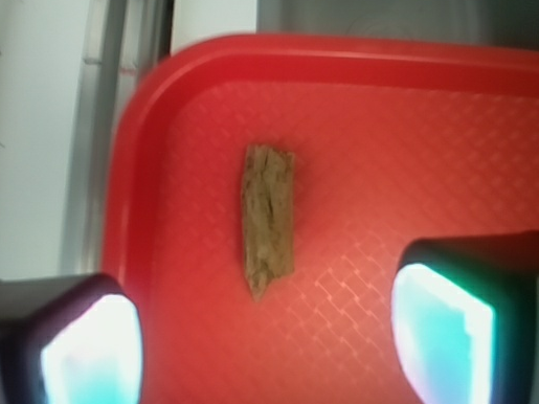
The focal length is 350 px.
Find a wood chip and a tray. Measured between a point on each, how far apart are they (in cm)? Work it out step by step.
Wood chip: at (266, 221), depth ≈ 13.9 cm
Tray: at (449, 158), depth ≈ 15.3 cm
Offset across the image ≈ 8.7 cm
Depth offset = 15.3 - 13.9 = 1.4 cm
Distance = √(offset across the image² + depth offset²) = √(8.7² + 1.4²) = 8.8 cm
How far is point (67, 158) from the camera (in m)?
0.16
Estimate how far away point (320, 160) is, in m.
0.15
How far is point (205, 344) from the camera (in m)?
0.14
